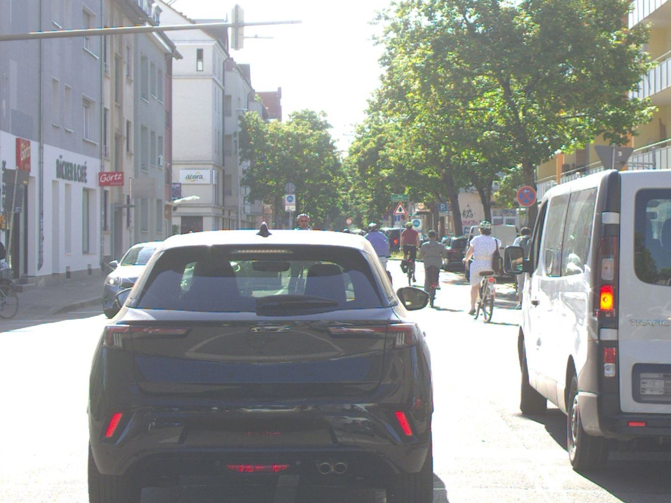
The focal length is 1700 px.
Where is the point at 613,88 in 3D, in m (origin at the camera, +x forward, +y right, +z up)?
(46.94, 7.71, 4.49)

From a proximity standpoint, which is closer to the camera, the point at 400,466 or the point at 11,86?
the point at 400,466

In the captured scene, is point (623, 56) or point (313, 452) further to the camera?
point (623, 56)

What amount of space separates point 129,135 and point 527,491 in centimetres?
5104

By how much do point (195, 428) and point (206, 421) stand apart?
0.07m

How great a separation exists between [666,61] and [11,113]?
2055 centimetres

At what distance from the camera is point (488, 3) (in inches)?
1902

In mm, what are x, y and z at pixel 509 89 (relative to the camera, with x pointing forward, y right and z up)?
(49040, 5052, 4670)

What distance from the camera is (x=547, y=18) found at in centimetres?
4813

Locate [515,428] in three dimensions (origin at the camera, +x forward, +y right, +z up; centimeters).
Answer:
(1355, 144, -141)

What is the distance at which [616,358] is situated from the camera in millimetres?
9991

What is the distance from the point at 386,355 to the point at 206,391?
0.89 m

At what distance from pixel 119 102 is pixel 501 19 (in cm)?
1512

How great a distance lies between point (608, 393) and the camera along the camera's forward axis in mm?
10174

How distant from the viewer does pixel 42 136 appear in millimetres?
43435

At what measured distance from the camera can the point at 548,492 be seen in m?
10.2

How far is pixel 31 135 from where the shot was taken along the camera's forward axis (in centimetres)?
4201

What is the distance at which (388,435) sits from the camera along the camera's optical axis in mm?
8203

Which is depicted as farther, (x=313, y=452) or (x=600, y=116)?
(x=600, y=116)

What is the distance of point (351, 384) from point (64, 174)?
3935 centimetres

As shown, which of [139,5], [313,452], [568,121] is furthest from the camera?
[139,5]

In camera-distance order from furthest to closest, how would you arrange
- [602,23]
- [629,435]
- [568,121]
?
[568,121], [602,23], [629,435]

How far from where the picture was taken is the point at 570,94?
48.3m
